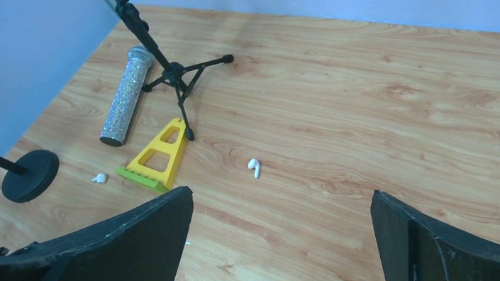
Which one's closer to the fingers, the white earbud seen at (252, 164) or the yellow block? Tell me briefly.
Looks like the white earbud.
